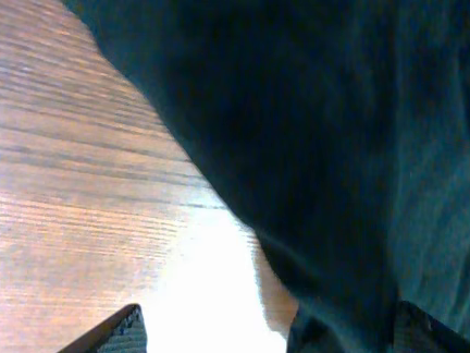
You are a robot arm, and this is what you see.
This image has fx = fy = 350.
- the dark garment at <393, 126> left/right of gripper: right
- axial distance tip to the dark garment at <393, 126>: 9.5 cm
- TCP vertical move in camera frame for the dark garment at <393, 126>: up
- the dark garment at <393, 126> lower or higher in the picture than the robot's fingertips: higher
